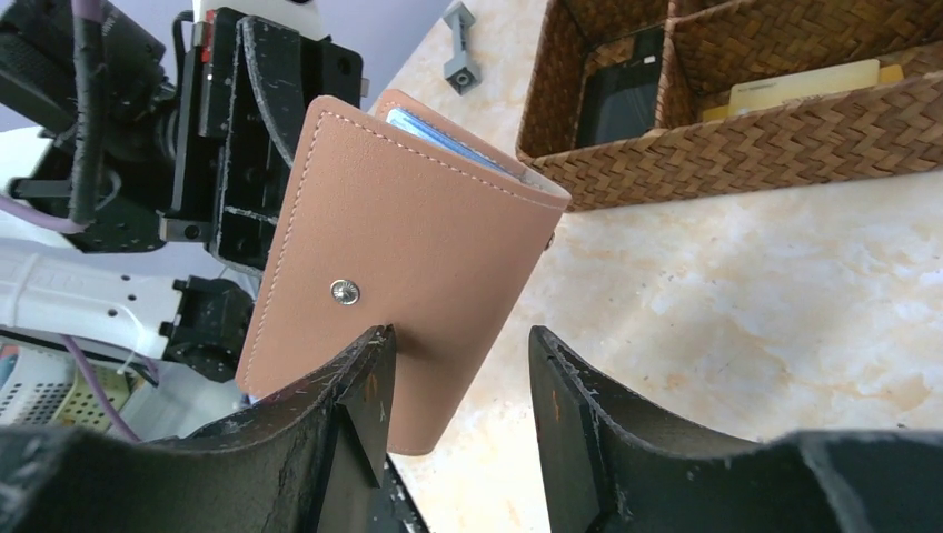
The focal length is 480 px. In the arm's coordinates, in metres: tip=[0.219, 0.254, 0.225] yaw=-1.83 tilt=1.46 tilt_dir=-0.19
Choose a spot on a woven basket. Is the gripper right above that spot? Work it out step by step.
Woven basket: at (859, 133)
Spot straight below the gripper: (458, 335)
Offset right in the picture ≈ 0.154 m
Offset up in the picture ≈ 0.137 m
Picture right, in the arm's axes = (cos(yaw), sin(yaw)) = (cos(-1.83), sin(-1.83)) = (-0.256, -0.967)
Picture up, in the arm's axes = (-sin(yaw), cos(yaw)) = (0.967, -0.256)
Move = offset right × picture right + offset up × picture up = 0.154 × (-0.256, -0.967) + 0.137 × (0.967, -0.256) = (0.093, -0.184) m
Target = tip + move = (0.219, 0.254) + (0.093, -0.184) = (0.312, 0.070) m
Length of the move = √(0.093² + (-0.184)²) = 0.206 m
Lined up (within 0.02 m)? 0.206 ≥ 0.02, so no
